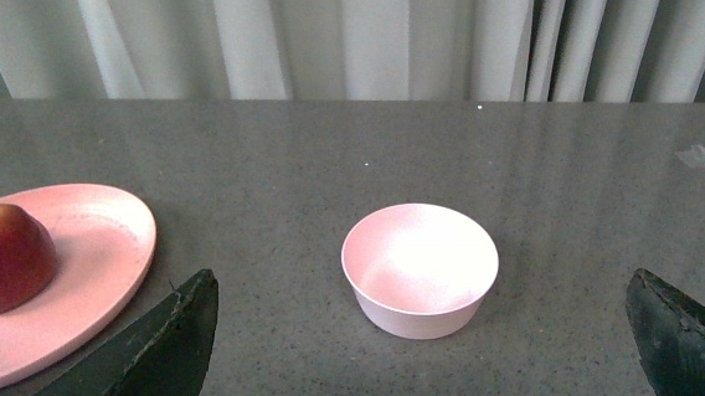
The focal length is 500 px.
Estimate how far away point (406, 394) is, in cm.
33.4
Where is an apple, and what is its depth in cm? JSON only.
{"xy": [21, 262], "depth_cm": 38.2}
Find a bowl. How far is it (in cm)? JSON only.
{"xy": [421, 265], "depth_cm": 43.8}
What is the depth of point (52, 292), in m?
0.405
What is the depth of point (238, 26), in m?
0.680
